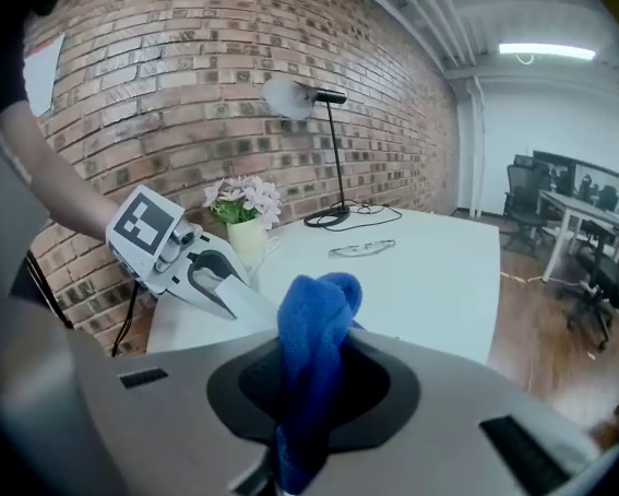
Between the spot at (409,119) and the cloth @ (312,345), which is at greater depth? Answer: the spot at (409,119)
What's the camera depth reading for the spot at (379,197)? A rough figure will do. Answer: 0.90 m
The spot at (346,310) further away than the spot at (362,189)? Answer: no
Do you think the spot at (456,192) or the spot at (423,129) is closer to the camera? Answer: the spot at (423,129)
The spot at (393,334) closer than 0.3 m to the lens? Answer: yes
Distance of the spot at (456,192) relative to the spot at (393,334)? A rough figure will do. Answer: 3.69 m
